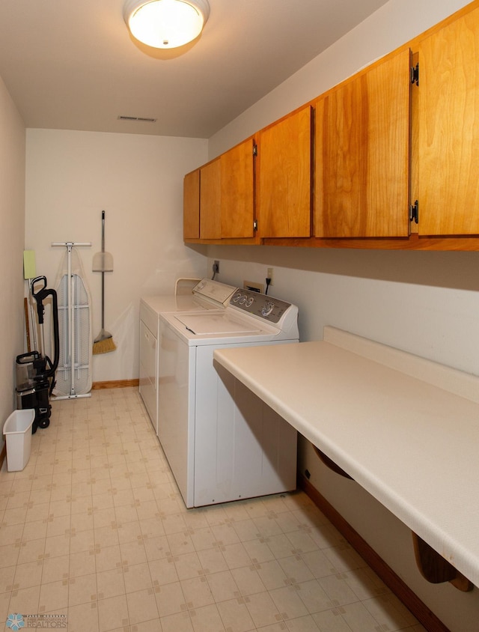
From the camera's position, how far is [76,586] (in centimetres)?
192

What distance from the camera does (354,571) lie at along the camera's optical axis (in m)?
2.04

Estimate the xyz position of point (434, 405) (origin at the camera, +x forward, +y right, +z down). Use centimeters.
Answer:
(152, 63, 29)

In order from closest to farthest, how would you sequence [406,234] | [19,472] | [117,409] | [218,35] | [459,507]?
1. [459,507]
2. [406,234]
3. [218,35]
4. [19,472]
5. [117,409]

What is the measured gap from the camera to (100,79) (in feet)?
9.22

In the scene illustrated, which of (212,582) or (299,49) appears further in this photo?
(299,49)

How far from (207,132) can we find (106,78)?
59.6 inches

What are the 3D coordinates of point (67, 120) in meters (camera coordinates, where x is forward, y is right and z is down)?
(3.78, -1.39, -1.58)

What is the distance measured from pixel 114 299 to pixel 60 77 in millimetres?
2033

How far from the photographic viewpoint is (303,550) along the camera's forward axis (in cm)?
217

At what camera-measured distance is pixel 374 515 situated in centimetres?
206

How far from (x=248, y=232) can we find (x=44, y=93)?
69.5 inches

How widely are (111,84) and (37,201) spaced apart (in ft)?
5.18

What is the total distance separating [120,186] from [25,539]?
306 centimetres

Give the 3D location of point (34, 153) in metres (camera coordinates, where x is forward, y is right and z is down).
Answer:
(4.02, -1.76, -1.39)

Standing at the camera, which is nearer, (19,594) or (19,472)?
(19,594)

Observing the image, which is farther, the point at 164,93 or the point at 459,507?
the point at 164,93

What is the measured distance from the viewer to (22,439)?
9.23 ft

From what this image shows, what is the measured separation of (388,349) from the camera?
195 cm

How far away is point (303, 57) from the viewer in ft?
8.13

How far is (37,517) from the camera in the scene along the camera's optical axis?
239cm

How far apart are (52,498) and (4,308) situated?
1299 millimetres

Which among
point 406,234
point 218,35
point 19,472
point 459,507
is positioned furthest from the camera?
point 19,472
